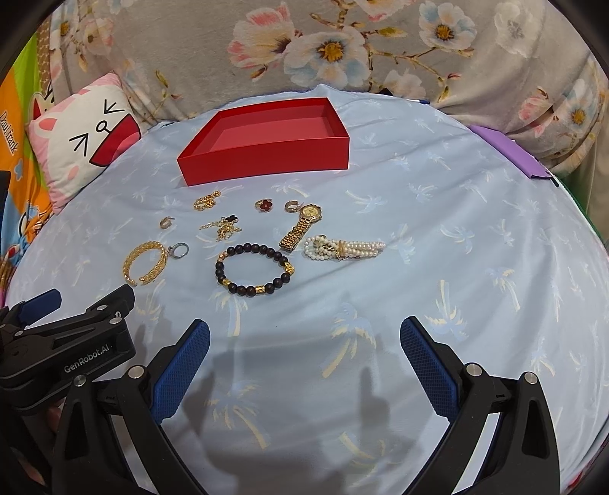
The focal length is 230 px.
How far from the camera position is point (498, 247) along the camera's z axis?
7.99 inches

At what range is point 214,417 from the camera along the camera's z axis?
123mm

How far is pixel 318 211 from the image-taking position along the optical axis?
0.802 feet

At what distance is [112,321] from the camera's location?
78 mm

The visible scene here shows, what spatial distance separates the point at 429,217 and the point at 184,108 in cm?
71.3

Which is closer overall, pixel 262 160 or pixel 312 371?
pixel 312 371

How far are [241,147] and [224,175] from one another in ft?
0.170

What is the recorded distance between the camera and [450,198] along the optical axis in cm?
26.1

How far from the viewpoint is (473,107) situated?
1.428 ft

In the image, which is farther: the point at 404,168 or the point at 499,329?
the point at 404,168

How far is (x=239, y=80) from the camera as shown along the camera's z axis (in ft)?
1.626

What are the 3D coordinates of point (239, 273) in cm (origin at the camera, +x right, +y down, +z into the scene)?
(-5.9, 1.5, 20.4)

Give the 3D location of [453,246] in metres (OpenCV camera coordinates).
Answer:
(0.151, -0.010, 0.209)

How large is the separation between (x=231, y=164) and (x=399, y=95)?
0.534 metres

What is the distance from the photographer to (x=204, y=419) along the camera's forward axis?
122mm

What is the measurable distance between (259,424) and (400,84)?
74.0 cm

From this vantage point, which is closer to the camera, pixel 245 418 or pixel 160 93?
pixel 245 418

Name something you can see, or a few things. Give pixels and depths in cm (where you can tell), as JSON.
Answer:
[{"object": "pearl bracelet", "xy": [343, 248]}, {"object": "purple book", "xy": [510, 152]}, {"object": "floral cover", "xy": [343, 49]}, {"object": "gold watch", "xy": [300, 226], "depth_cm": 23.5}, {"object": "dark bead bracelet", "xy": [252, 270]}, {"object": "empty red box", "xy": [266, 141]}]
